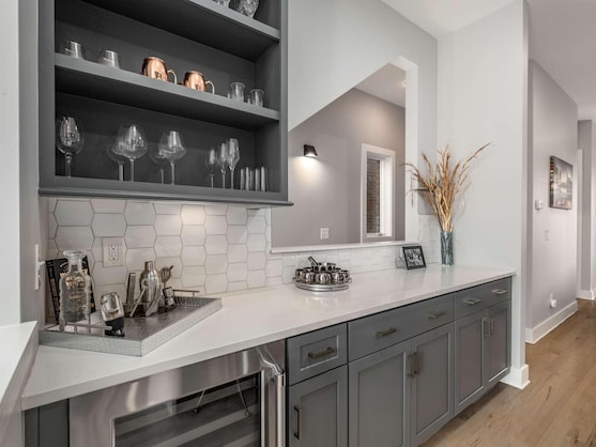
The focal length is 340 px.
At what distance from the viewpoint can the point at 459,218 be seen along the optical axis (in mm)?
2922

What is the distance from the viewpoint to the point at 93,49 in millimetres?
1359

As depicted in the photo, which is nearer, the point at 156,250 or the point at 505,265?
the point at 156,250

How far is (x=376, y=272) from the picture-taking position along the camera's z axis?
248 centimetres

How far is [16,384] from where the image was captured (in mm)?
623

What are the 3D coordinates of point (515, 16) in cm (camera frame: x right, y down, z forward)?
(165, -158, 261)

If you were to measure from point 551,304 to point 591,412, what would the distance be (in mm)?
1972

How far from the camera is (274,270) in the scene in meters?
1.94

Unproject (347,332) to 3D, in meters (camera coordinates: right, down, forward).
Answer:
(0.20, 0.44, 1.37)

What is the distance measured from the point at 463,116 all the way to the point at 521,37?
643 mm

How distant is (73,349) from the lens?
96cm

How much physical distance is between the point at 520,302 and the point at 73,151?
2.92m

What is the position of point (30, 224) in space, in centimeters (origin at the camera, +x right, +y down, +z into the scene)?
(-75, 0, 94)

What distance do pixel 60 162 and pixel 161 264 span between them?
563mm

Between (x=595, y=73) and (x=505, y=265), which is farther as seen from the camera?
(x=595, y=73)

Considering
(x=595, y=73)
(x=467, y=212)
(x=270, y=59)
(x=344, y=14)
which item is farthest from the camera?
(x=595, y=73)

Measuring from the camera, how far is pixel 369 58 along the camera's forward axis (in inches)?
98.8

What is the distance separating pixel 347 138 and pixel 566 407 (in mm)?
3190

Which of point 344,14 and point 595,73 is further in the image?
point 595,73

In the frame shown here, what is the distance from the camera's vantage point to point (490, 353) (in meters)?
2.29

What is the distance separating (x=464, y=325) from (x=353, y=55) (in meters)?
1.92

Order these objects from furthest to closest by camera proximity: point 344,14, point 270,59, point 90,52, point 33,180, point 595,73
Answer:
1. point 595,73
2. point 344,14
3. point 270,59
4. point 90,52
5. point 33,180

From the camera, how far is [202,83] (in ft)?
4.80
